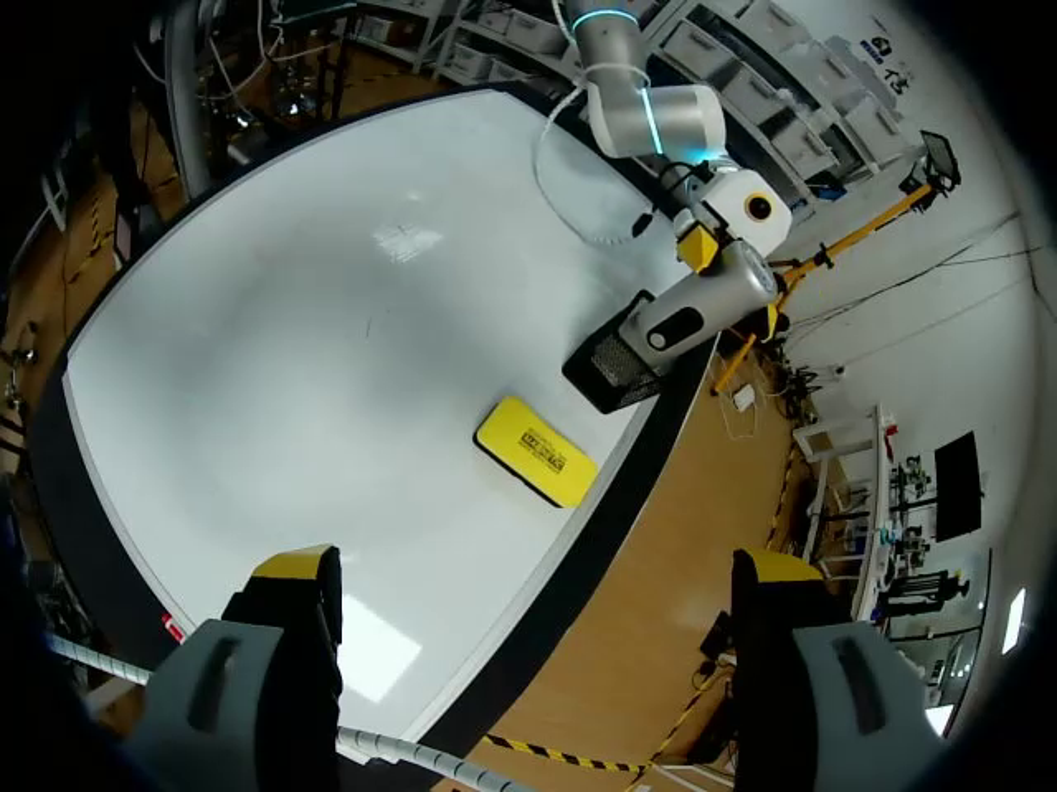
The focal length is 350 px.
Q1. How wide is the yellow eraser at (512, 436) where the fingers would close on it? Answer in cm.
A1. Around 5.2 centimetres across.

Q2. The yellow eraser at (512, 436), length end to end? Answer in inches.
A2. 4.3 inches end to end.

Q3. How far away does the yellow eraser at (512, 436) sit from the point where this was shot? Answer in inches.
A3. Looks like 11.6 inches.

